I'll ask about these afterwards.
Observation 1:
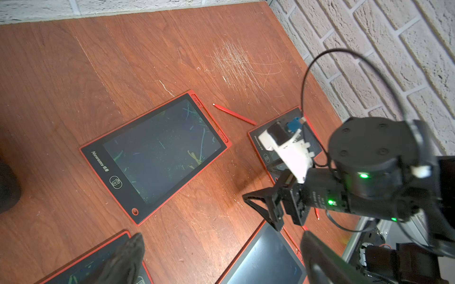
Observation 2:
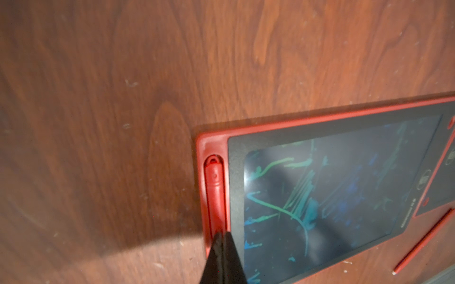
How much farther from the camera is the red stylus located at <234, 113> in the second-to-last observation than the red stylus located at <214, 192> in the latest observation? 28.7 cm
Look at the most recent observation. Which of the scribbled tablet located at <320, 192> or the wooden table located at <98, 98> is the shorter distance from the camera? the wooden table
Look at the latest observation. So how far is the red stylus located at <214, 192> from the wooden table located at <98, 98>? 6.1 cm
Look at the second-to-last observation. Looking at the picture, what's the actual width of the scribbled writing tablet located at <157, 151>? 14.2 cm
